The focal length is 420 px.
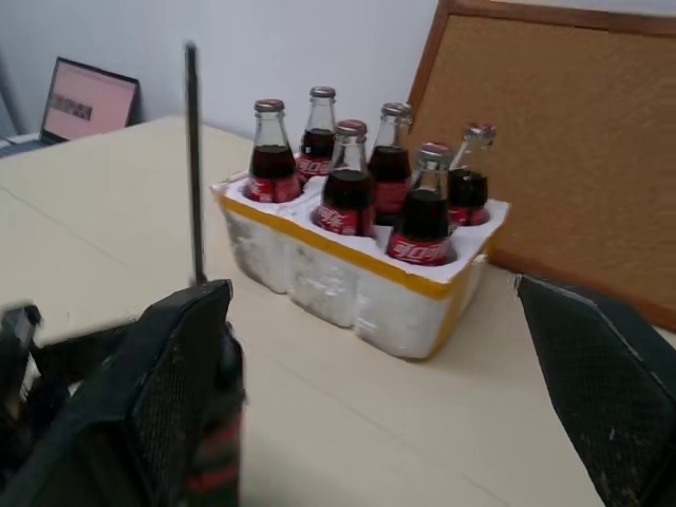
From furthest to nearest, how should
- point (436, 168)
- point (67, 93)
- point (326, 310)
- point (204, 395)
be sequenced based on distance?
point (67, 93) → point (326, 310) → point (436, 168) → point (204, 395)

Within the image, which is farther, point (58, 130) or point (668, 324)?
point (58, 130)

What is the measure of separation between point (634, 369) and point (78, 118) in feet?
4.02

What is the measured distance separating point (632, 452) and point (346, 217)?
31.0 centimetres

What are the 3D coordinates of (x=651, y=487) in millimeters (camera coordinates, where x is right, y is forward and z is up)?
(48, 63, -35)

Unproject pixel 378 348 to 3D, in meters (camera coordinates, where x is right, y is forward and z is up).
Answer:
(0.042, 0.383, -0.086)

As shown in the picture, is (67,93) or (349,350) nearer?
(349,350)

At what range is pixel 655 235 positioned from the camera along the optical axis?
437 millimetres

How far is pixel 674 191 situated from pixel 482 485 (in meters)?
0.36

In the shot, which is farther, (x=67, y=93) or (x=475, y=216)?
(x=67, y=93)

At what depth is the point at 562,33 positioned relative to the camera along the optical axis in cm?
46.4

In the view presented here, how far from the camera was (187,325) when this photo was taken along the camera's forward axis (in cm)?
7.6

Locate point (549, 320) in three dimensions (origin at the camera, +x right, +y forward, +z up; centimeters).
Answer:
(4.6, 8.8, -1.4)

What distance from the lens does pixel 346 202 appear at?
360 millimetres

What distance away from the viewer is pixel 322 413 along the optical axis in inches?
12.88

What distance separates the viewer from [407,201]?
33.0cm

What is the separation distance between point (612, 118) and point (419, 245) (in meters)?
0.30

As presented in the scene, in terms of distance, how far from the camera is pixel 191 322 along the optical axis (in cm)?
7.9

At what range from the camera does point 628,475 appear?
6.4cm

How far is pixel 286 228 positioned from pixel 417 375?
174mm

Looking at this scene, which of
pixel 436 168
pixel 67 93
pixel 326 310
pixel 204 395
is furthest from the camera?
pixel 67 93

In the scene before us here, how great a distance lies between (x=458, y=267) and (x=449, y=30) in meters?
0.35

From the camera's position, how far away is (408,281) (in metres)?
0.32
